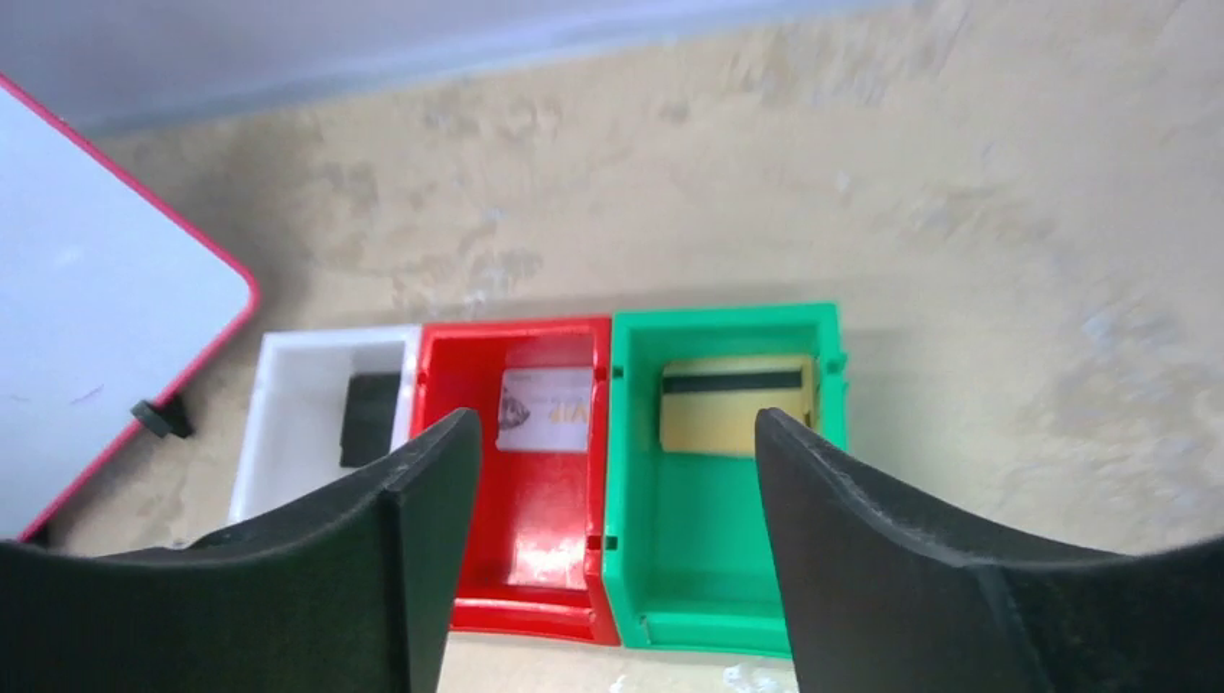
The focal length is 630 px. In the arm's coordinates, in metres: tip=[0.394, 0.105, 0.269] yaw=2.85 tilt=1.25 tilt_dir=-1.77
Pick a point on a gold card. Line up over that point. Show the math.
Gold card: pixel (733, 404)
Where the gripper would land: (737, 517)
Offset right in the picture ≈ 0.004 m
Offset up in the picture ≈ 0.066 m
Picture right, in the arm's axes = (cos(yaw), sin(yaw)) = (cos(2.85), sin(2.85)) = (-0.958, 0.287)
Picture up, in the arm's axes = (-sin(yaw), cos(yaw)) = (-0.287, -0.958)
Move = offset right * picture right + offset up * picture up = 0.004 * (-0.958, 0.287) + 0.066 * (-0.287, -0.958) = (-0.023, -0.062) m
Goal = tip + move = (0.394, 0.105) + (-0.023, -0.062) = (0.371, 0.043) m
Length of the move = sqrt((-0.023)^2 + (-0.062)^2) = 0.066 m
Lined up already (within 0.02 m)? 0.066 >= 0.02, so no
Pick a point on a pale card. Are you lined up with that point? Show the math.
Pale card: pixel (546, 409)
Where the gripper would land: (737, 517)
Offset right in the picture ≈ -0.123 m
Offset up in the picture ≈ 0.075 m
Picture right, in the arm's axes = (cos(yaw), sin(yaw)) = (cos(2.85), sin(2.85)) = (-0.958, 0.287)
Picture up, in the arm's axes = (-sin(yaw), cos(yaw)) = (-0.287, -0.958)
Move = offset right * picture right + offset up * picture up = -0.123 * (-0.958, 0.287) + 0.075 * (-0.287, -0.958) = (0.096, -0.107) m
Goal = tip + move = (0.394, 0.105) + (0.096, -0.107) = (0.490, -0.002) m
Length of the move = sqrt(0.096^2 + (-0.107)^2) = 0.144 m
Lined up (within 0.02 m)? 0.144 >= 0.02, so no
